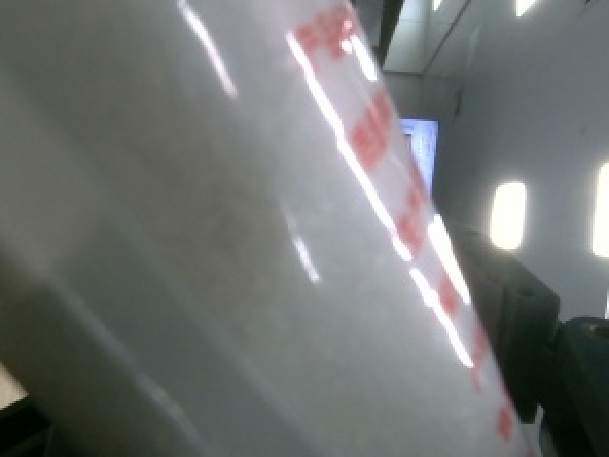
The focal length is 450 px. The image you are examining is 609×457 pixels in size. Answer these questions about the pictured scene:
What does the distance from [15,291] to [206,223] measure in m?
0.023

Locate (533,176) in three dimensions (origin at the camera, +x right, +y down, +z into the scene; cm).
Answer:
(141.6, -32.6, 278.7)

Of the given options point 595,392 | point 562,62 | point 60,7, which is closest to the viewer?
point 60,7

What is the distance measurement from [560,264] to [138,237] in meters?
2.993

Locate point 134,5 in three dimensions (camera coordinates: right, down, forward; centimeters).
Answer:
(-1.7, -2.2, 4.4)

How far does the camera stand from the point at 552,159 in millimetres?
2653

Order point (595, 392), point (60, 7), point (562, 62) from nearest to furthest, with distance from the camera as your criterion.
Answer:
point (60, 7), point (595, 392), point (562, 62)

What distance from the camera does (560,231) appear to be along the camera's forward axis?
2616 millimetres

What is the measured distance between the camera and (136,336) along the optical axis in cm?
5.0

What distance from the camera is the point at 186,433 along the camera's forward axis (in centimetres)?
5.4

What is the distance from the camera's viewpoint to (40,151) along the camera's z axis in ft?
0.147

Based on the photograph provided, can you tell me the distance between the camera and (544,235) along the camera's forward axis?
273.5 cm

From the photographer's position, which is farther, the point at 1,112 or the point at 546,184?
the point at 546,184

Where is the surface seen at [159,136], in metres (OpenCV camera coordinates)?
(-0.015, -0.010, 0.047)

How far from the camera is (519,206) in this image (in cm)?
292.4

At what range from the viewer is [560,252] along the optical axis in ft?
8.607

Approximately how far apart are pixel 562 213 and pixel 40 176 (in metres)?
2.973

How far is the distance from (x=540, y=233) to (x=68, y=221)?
307.8cm

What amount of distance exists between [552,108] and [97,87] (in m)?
3.067

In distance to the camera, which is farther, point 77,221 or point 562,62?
point 562,62

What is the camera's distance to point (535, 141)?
276.7 centimetres

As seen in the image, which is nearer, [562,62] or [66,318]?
[66,318]

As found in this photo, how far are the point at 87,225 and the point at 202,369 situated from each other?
0.82 inches
